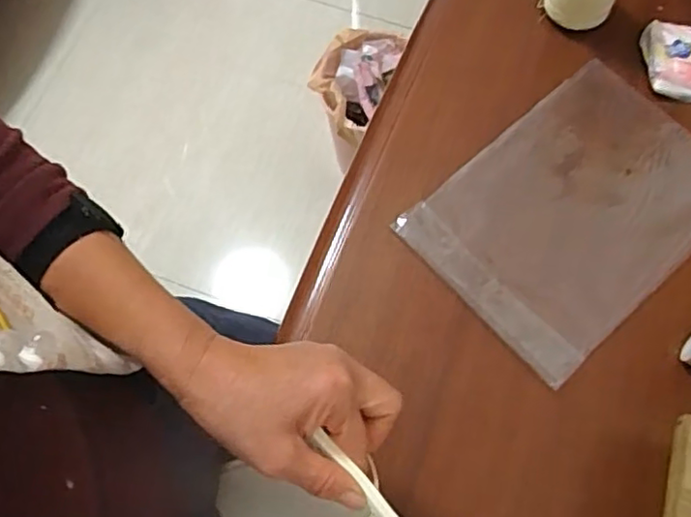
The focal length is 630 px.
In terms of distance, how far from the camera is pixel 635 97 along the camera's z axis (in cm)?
57.9

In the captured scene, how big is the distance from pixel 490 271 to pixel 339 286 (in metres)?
0.13

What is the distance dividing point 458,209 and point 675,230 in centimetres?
18.4

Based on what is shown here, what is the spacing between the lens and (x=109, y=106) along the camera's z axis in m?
1.65

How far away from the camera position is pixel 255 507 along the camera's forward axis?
1.451 ft

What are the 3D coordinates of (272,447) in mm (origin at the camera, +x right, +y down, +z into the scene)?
(-37, 95, 315)

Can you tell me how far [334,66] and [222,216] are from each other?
43.8 cm

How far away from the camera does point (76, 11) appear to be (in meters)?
1.79

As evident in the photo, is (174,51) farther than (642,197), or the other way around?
(174,51)

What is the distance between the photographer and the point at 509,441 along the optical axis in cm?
49.4

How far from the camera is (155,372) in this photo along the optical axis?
328 millimetres

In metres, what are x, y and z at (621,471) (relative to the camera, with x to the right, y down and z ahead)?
(0.211, 0.163, 0.480)

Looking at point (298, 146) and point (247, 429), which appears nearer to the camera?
point (247, 429)

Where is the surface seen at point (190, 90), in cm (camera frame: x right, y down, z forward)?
(-39.9, -43.1, 163.3)

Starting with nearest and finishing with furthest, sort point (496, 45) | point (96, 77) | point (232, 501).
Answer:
point (232, 501), point (496, 45), point (96, 77)

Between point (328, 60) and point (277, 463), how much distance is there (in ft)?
3.62

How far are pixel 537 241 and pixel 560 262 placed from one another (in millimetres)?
26

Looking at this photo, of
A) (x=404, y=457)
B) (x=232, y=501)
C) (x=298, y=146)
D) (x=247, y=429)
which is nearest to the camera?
(x=247, y=429)

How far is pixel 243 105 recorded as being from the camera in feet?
5.24

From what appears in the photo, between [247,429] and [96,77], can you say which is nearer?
[247,429]

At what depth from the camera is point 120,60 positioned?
1711mm

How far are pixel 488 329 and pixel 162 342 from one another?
283 millimetres

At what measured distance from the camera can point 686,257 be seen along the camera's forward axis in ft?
1.74
